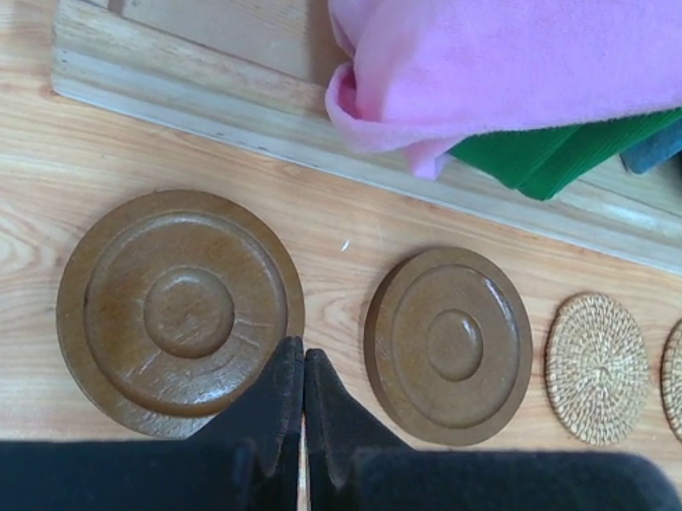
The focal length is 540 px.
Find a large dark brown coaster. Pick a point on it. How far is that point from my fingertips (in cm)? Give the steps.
Where the fingertips would meet: at (303, 357), depth ≈ 14.9 cm
Large dark brown coaster: at (181, 295), depth ≈ 24.2 cm
Ahead = object depth − fingertip depth = 24.2 − 14.9 = 9.3 cm
Right of the fingertips ≈ -5.5 cm
Down from the fingertips ≈ -1.6 cm
Total distance = √(ahead² + right² + down²) = √(9.3² + (-5.5)² + (-1.6)²) = 10.9 cm
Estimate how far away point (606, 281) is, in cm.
37.4
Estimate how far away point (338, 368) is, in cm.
27.9
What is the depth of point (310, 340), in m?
0.273
